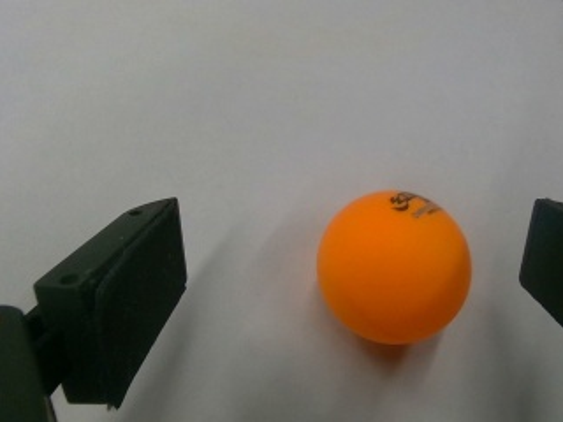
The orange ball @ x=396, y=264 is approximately 0.038 m in width.
